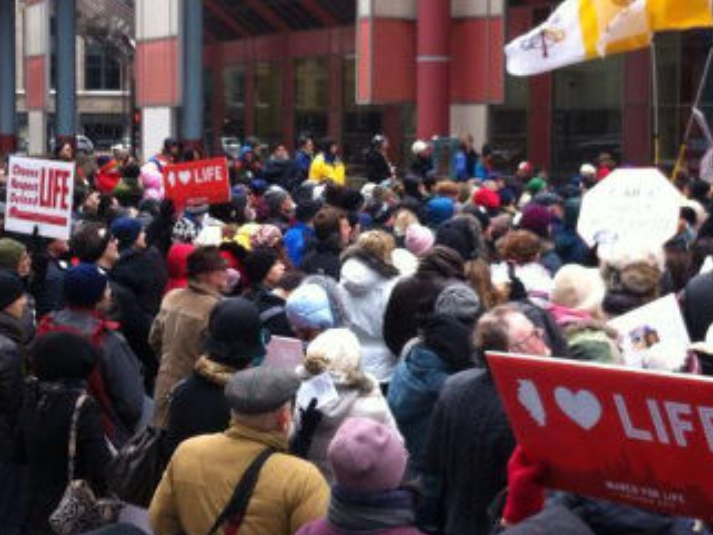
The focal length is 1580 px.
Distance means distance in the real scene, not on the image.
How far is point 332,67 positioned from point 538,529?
151 feet

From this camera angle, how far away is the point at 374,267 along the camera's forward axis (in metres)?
9.41

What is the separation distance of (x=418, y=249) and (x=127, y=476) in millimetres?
4897

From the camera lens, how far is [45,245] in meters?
12.8

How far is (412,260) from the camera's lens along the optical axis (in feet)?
34.4

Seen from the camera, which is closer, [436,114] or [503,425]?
[503,425]

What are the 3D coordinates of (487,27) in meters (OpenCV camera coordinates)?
(2.72, -4.97, 32.61)

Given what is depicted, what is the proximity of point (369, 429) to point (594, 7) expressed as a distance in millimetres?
15709

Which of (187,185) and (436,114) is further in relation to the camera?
(436,114)

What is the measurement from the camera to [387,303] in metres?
8.70

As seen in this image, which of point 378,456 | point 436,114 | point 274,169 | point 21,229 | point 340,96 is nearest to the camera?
point 378,456

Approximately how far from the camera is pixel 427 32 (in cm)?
3300

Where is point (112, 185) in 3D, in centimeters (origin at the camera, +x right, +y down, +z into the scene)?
(-282, -95, 1827)

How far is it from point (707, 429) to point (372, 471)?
1.34 metres

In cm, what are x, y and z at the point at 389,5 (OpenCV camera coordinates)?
(72, -563, 3385)

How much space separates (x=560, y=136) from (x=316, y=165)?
55.7 feet

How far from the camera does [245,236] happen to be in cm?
1229

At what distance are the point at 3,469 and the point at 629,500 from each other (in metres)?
4.88

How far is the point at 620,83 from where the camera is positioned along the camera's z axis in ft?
120

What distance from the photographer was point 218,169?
14214 millimetres

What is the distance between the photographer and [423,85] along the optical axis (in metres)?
33.3

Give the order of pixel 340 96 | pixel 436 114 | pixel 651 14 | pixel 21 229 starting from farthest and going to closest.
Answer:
pixel 340 96, pixel 436 114, pixel 651 14, pixel 21 229

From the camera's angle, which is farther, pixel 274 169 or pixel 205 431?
pixel 274 169
